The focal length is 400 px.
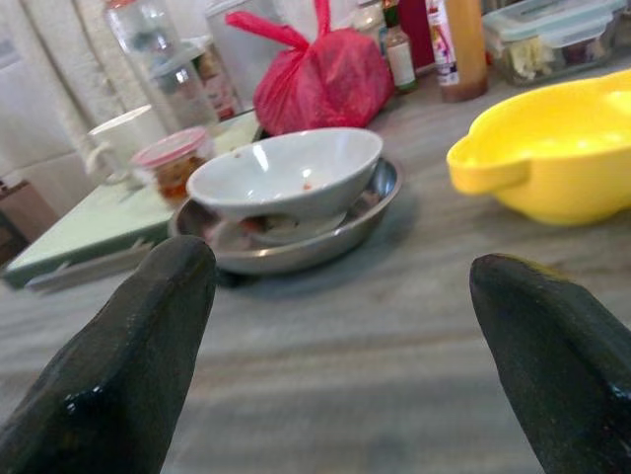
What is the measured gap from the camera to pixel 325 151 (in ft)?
1.12

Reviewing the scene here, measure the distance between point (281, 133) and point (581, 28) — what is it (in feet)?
1.07

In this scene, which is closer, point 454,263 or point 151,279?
point 151,279

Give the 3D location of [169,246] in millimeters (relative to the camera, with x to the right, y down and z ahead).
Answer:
(-33, 2, 90)

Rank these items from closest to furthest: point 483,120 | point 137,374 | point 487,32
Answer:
point 137,374 → point 483,120 → point 487,32

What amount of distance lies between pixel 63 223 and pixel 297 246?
1.366 feet

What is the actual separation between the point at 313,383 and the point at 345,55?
1.255 feet

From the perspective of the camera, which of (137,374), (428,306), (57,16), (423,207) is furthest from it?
(57,16)

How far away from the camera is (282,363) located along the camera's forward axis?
0.22 meters

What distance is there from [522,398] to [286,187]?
0.28m

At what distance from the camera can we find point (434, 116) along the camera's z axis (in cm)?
43.8

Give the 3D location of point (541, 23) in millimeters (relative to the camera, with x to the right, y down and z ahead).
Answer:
(215, -203, 384)

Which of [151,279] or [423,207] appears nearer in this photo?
[151,279]

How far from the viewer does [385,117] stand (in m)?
0.49

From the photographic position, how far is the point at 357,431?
0.560ft

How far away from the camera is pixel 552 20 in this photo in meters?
0.38

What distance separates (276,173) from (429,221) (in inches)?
5.52

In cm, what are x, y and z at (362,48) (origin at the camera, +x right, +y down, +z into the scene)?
(5.1, -21.2, 45.8)

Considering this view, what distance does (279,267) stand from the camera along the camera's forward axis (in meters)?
0.25

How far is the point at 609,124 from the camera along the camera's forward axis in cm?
24.8

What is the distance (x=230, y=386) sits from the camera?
215 millimetres

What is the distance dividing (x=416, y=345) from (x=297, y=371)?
0.204 ft

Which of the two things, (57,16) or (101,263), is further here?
(57,16)
